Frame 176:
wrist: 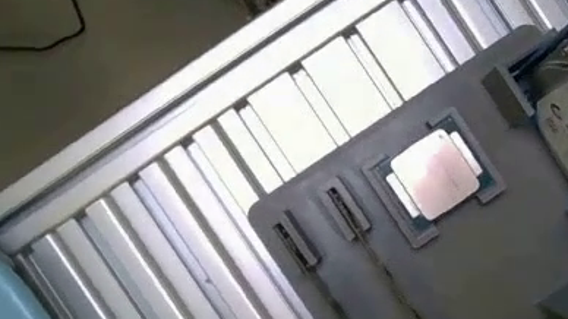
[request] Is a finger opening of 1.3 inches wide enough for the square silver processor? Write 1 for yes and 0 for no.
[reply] 0
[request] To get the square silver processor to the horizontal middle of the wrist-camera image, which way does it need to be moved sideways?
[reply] left
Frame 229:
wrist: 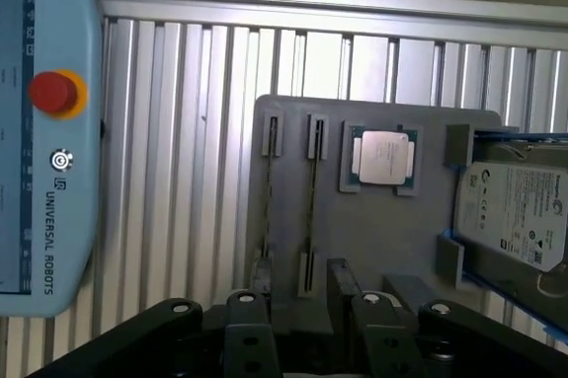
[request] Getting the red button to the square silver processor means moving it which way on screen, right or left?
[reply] right
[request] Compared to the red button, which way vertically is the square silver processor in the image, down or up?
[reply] down
